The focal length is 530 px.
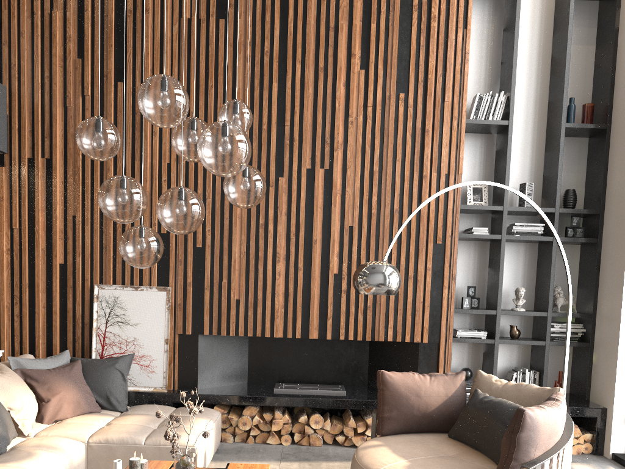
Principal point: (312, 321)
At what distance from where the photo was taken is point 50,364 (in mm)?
4543

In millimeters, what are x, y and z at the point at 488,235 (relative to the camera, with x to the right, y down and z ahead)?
(1731, -846, 5252)

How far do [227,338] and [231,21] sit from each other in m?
2.98

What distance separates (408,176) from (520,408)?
2.74 meters

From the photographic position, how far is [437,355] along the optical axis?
5.21m

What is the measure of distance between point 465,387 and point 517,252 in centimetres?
205

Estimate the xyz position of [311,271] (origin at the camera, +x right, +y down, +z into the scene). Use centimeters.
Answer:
(-1, -48, 512)

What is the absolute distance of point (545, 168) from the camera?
5.49 meters

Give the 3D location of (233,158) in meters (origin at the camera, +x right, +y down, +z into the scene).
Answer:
(-0.34, -0.69, 2.28)

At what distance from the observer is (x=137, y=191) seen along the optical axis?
103 inches

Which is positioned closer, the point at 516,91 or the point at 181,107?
the point at 181,107

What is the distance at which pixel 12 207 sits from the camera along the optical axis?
5.06 meters

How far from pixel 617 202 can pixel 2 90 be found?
579 centimetres

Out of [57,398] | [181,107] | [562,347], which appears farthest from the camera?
[562,347]

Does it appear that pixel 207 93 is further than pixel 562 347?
No

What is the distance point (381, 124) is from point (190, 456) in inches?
142

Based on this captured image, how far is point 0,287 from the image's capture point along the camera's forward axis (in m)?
5.09

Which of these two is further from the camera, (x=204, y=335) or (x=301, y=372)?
(x=301, y=372)

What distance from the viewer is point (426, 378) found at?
4.21m

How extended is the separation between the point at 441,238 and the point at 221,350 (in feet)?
7.94

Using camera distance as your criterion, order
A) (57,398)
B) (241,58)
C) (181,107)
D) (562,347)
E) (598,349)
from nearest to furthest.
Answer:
(181,107), (57,398), (241,58), (598,349), (562,347)

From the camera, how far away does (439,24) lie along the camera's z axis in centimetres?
495

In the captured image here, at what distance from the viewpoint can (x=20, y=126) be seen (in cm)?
500
